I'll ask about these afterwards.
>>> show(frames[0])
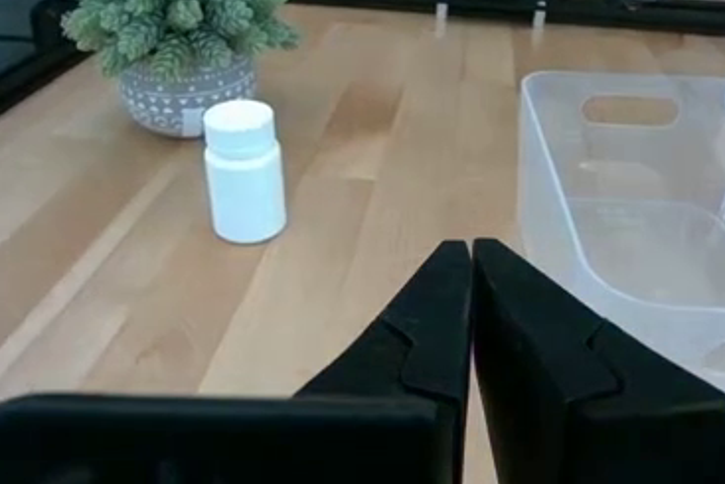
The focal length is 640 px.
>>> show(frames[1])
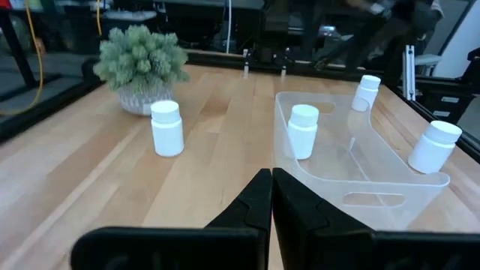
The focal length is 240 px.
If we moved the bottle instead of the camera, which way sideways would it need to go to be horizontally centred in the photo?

right

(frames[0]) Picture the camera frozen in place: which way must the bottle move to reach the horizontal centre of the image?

right

